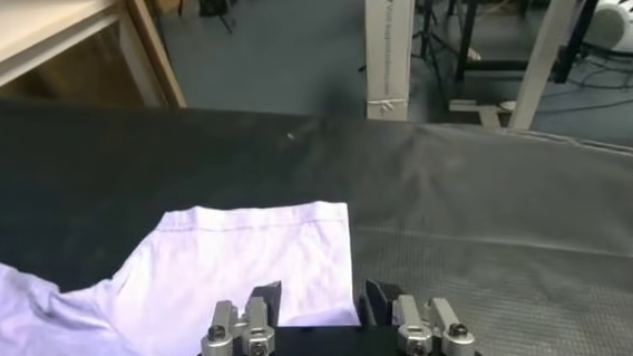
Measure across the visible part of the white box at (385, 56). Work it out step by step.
True size ≈ 10.7 cm
Opposite edges: (367, 56), (409, 56)
Size in pixels = 409 - 367 = 42 px
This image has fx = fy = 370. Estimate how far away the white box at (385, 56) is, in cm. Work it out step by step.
Distance from the camera = focal length × true size / size in pixels = 370 × 10.7 / 42 = 94.3 cm
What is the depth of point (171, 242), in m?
0.29
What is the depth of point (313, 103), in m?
2.02
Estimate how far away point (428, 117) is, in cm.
174.4
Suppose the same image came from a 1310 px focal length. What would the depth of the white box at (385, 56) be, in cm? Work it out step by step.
Distance from the camera = focal length × true size / size in pixels = 1310 × 10.7 / 42 = 333.7 cm
